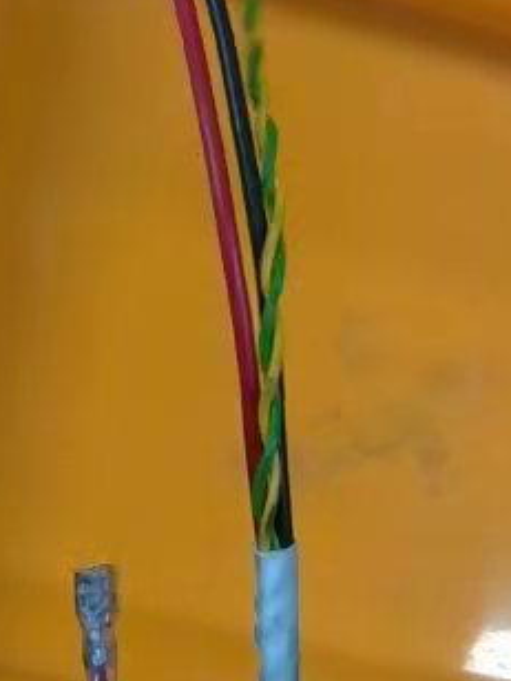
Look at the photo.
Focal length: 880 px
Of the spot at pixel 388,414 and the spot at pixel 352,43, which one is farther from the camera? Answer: spot at pixel 388,414
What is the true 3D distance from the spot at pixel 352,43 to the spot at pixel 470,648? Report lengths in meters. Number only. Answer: 0.222
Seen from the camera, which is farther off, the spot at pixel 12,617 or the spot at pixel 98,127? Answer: spot at pixel 12,617
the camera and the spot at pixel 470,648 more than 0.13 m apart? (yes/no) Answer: yes
